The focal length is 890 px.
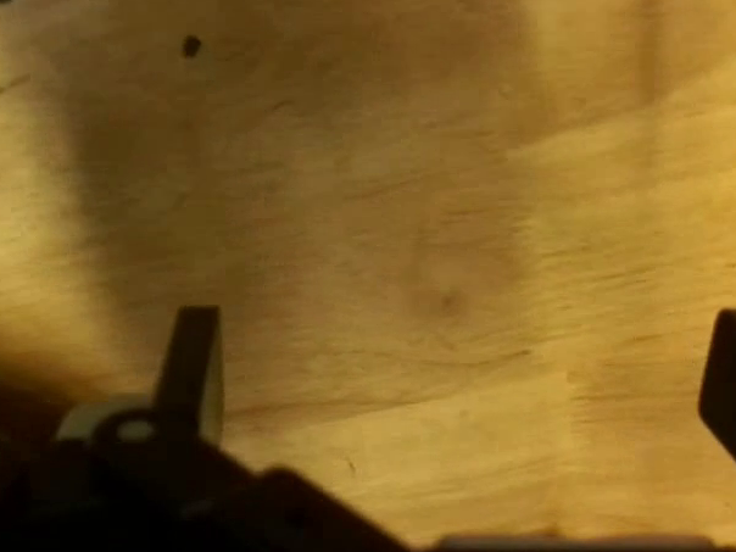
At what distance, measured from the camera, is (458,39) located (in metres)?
0.239

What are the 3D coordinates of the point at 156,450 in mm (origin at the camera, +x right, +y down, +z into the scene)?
(-26, 21, 108)

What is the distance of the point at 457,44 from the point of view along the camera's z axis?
0.239 m

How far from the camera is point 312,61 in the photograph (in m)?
0.235

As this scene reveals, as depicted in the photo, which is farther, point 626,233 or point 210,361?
point 626,233

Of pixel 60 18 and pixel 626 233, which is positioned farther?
pixel 626 233

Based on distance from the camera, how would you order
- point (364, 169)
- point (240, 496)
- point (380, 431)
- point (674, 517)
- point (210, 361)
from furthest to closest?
1. point (674, 517)
2. point (380, 431)
3. point (364, 169)
4. point (210, 361)
5. point (240, 496)

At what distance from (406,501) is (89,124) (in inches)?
5.92

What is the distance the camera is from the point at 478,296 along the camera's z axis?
0.872 feet

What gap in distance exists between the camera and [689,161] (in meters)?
0.261

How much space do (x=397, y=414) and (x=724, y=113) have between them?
127 mm

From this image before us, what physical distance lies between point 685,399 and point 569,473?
0.141 ft

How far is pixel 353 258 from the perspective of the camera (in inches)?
10.05

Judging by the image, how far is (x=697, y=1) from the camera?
0.246 metres

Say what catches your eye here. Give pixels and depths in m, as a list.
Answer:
- desk (351,221): 0.251 m

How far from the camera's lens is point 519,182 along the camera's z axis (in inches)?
10.06

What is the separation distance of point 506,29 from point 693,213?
79 millimetres

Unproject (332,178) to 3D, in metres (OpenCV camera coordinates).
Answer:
(-0.010, -0.027, 0.246)
